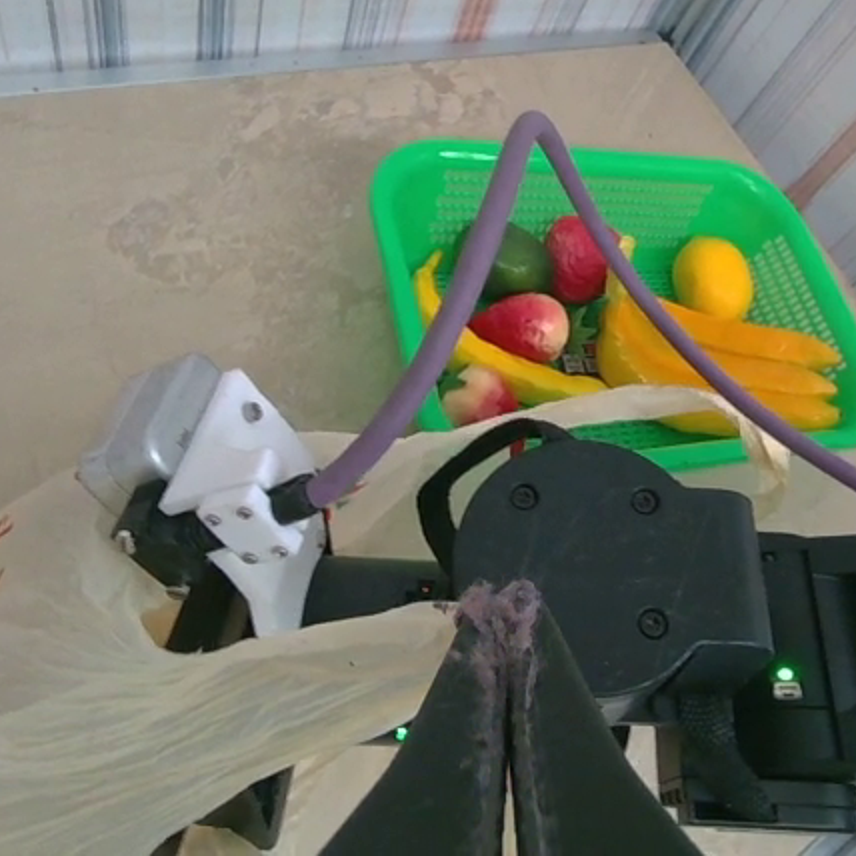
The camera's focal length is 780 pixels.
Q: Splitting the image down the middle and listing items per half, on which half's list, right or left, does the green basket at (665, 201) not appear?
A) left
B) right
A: A) left
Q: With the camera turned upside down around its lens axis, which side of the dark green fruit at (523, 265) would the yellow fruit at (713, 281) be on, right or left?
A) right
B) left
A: B) left
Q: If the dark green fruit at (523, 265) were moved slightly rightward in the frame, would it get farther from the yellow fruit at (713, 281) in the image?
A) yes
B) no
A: B) no
